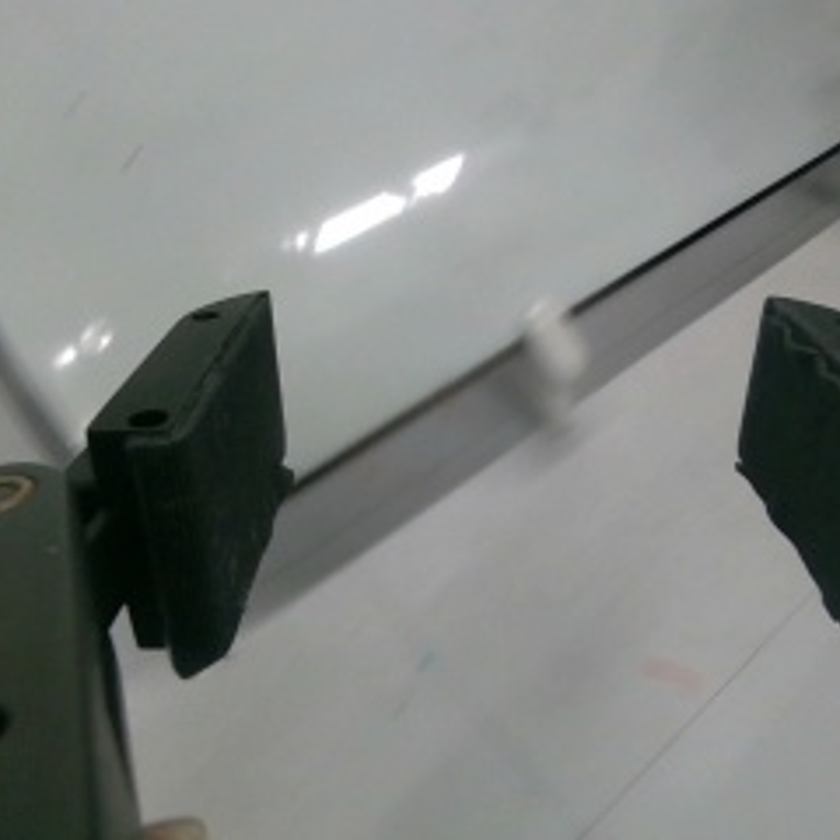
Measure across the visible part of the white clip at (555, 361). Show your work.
Physical size ≈ 1.5 cm
Opposite edges: (531, 366), (586, 356)
Size in pixels = sqrt((586 - 531)^2 + (366 - 356)^2) = 56 px
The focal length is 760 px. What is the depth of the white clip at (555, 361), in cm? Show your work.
Depth = focal length * physical size / size in pixels = 760 * 1.5 / 56 = 20.4 cm
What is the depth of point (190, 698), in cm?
17.2
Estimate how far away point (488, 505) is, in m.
0.21
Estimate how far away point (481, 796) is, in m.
0.16
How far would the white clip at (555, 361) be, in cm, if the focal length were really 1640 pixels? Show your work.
Depth = focal length * physical size / size in pixels = 1640 * 1.5 / 56 = 43.9 cm
